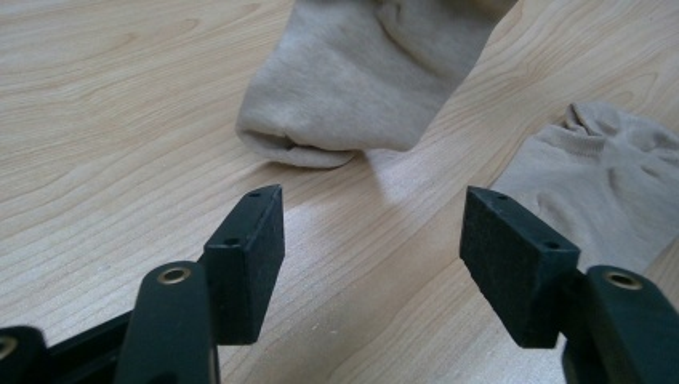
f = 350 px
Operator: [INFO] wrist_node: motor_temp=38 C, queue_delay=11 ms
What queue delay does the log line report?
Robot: 11 ms
Operator: What depth does the camera see the spot at pixel [545, 188] at in m? Answer in a sentence.
Robot: In camera coordinates, the spot at pixel [545, 188] has a depth of 0.181 m.
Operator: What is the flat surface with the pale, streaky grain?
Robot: It is a light wood-look surface, like a tabletop.
Operator: Work out how far the beige sock located at [353, 82] is from the camera's viewpoint. Measure in m. Answer in a sentence.
Robot: From the viewpoint of this photo, the beige sock located at [353, 82] is 0.150 m away.
Operator: If I'm looking through this camera, how far away is the spot at pixel [10, 269] in m? Answer in a sentence.
Robot: The spot at pixel [10, 269] has a depth from the camera of 0.133 m.
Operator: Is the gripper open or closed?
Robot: It is open.
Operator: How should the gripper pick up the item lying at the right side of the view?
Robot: Pinch a raised fold of the fabric gently and lift it slowly, since it is soft and limp.
Operator: Tell me if the spot at pixel [192, 85] is nearer to the camera than 0.1 m. Yes or no?
Robot: no
